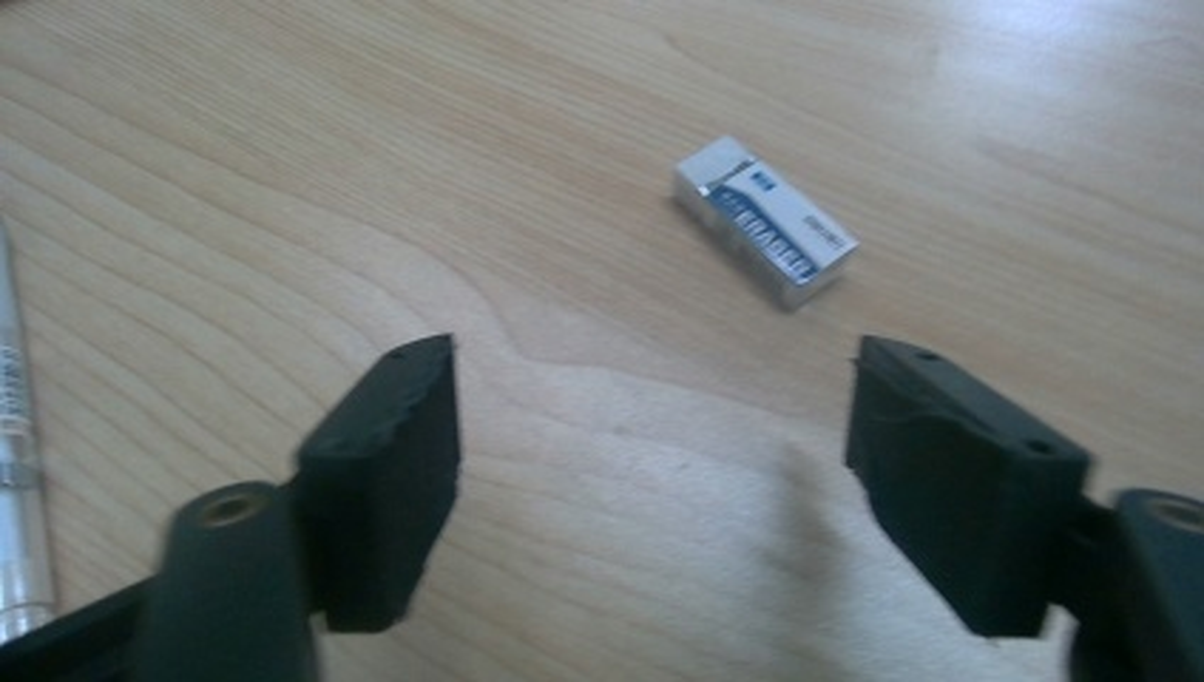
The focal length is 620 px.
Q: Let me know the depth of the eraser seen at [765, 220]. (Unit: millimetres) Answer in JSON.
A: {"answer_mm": 137}
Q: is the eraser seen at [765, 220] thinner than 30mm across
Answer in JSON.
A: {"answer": true}
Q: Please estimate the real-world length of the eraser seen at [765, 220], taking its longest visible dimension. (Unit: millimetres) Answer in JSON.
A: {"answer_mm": 44}
